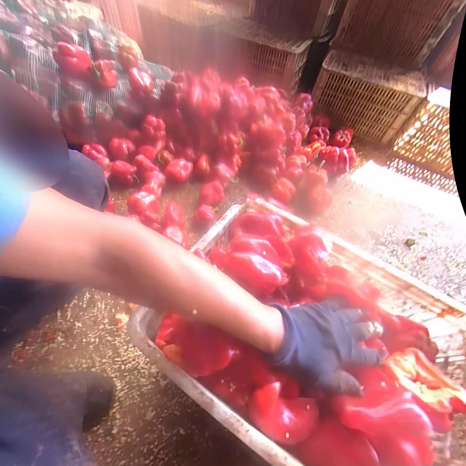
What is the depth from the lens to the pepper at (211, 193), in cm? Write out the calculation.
Opposite edges: (212, 180), (211, 206)
Actual size across the view ≈ 9.9 cm
Apparent size = sqrt((212 - 211)^2 + (206 - 180)^2) = 26 px
Focal length ≈ 220 px
Distance from the camera = focal length * actual size / apparent size = 220 * 9.9 / 26 = 83.8 cm
